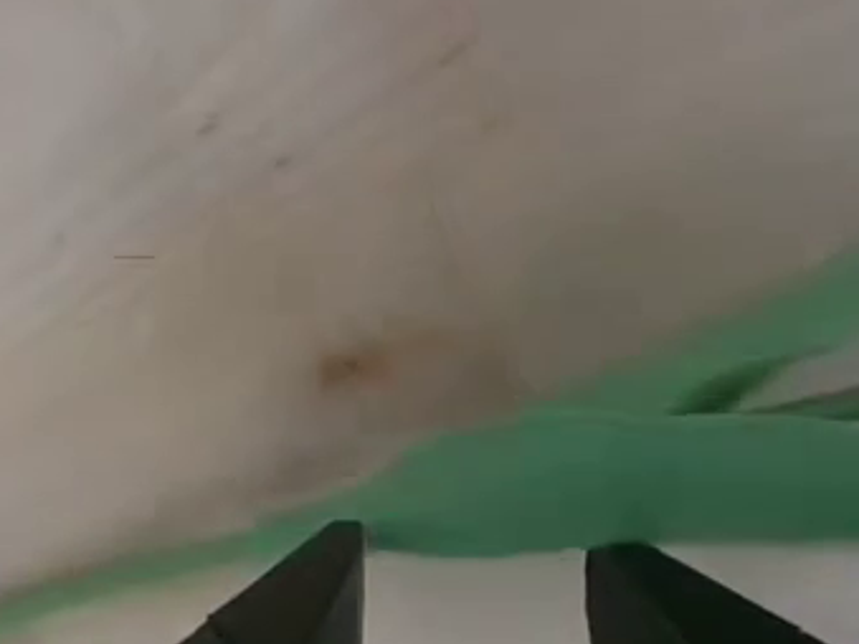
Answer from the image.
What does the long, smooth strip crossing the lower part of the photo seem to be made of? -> It seems to be made of a thin, flexible material such as fabric or soft plastic.
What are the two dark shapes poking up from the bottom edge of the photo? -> Black gripper fingers
How far must I translate sideways so my jaws align with the point at <728, 485>? [mm] Use signs: + is right. -> 32
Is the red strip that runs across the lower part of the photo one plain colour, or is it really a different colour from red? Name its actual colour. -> Green
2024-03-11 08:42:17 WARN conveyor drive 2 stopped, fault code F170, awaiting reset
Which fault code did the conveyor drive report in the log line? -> Fault code F170
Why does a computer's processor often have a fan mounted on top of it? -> The fan carries heat away so the processor doesn't overheat.
